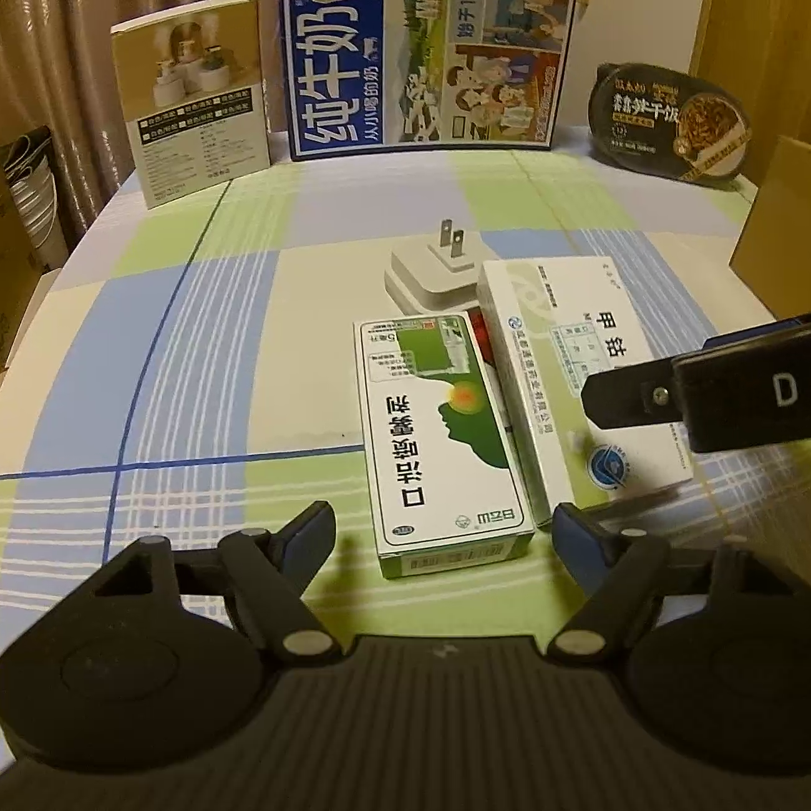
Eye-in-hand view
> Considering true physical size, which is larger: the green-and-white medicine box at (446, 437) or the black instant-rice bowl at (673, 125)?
the black instant-rice bowl
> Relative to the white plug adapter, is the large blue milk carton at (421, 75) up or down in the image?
up
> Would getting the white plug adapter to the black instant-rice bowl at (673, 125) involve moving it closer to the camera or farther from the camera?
farther
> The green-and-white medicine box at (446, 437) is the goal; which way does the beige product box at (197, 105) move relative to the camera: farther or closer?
closer
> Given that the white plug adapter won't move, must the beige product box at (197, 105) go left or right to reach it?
right
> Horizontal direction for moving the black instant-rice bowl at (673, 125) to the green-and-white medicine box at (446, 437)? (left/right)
left
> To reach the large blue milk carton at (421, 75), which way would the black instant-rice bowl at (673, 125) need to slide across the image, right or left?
left
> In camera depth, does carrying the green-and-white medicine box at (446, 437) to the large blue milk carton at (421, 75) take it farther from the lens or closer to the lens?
farther
